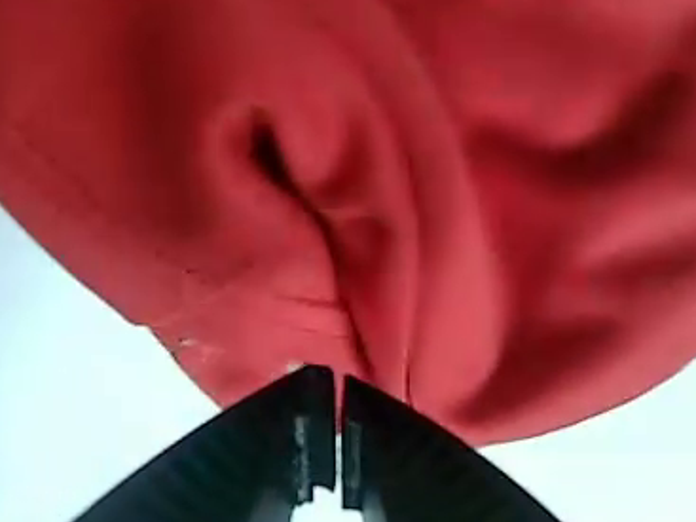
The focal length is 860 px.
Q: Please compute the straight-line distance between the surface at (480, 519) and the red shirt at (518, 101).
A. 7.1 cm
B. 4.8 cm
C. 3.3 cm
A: A. 7.1 cm
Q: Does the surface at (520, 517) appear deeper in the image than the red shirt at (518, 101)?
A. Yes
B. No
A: B. No
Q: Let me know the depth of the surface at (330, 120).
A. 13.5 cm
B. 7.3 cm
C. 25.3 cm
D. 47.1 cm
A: A. 13.5 cm
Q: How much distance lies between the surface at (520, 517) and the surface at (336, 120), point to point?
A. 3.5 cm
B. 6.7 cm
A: B. 6.7 cm
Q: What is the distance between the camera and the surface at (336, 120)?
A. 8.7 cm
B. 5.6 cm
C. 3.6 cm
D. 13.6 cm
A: D. 13.6 cm
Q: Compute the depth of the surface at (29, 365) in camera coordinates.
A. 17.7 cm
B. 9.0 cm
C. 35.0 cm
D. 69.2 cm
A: A. 17.7 cm
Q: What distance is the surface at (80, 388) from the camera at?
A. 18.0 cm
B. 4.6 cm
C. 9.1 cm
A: A. 18.0 cm
